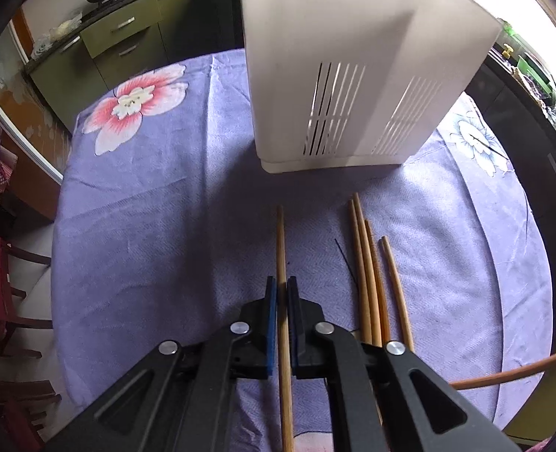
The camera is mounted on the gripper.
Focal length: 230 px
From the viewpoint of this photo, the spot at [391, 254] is 14.7 cm away.
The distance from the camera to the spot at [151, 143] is 18.4 cm.
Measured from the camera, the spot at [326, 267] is 14.7 cm away.
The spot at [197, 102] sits 20.4 cm from the camera.
